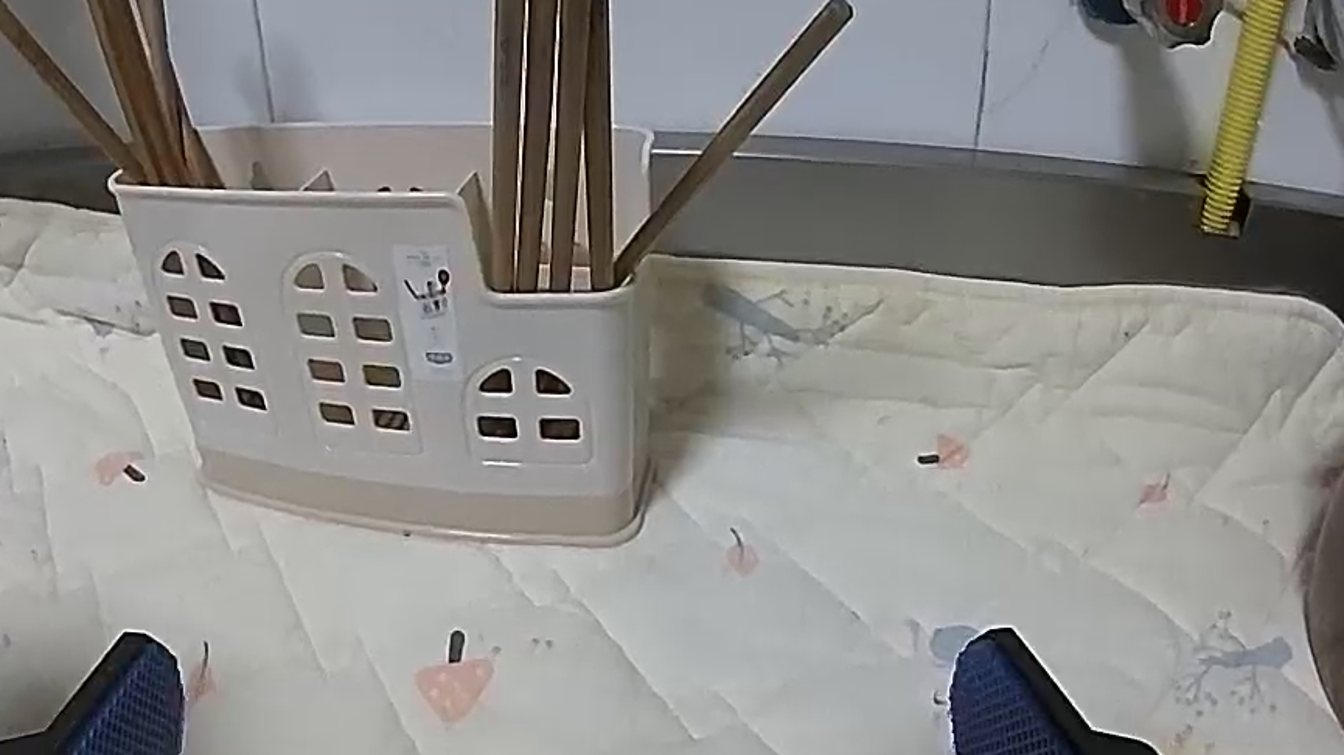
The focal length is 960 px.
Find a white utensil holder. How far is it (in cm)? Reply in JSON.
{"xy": [350, 372], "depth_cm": 33.3}
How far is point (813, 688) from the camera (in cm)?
29.2
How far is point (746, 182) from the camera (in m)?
0.393
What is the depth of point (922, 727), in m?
0.273
